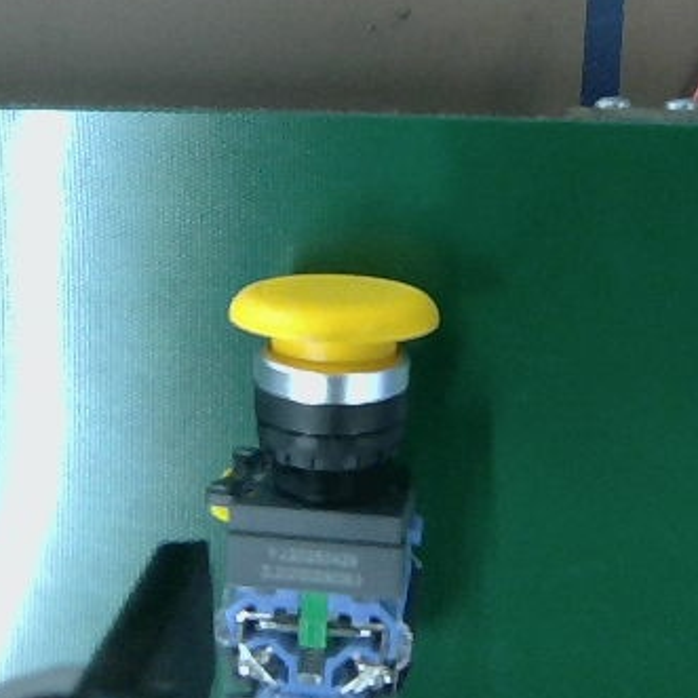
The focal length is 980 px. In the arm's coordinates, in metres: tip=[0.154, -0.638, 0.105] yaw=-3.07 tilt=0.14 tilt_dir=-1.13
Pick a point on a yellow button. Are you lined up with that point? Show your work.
Yellow button: pixel (317, 317)
Spot straight below the gripper: (500, 483)
Offset right in the image ≈ -0.033 m
Offset up in the image ≈ 0.037 m
Image right, in the arm's axes = (cos(yaw), sin(yaw)) = (cos(-3.07), sin(-3.07)) = (-0.997, -0.072)
Image up, in the arm's axes = (-sin(yaw), cos(yaw)) = (0.072, -0.997)
Move = offset right × image right + offset up × image up = -0.033 × (-0.997, -0.072) + 0.037 × (0.072, -0.997) = (0.036, -0.035) m
Goal = tip + move = (0.154, -0.638) + (0.036, -0.035) = (0.190, -0.673) m
Distance to move = √(0.036² + (-0.035)²) = 0.050 m
Lined up (within 0.02 m)? 0.050 ≥ 0.02, so no
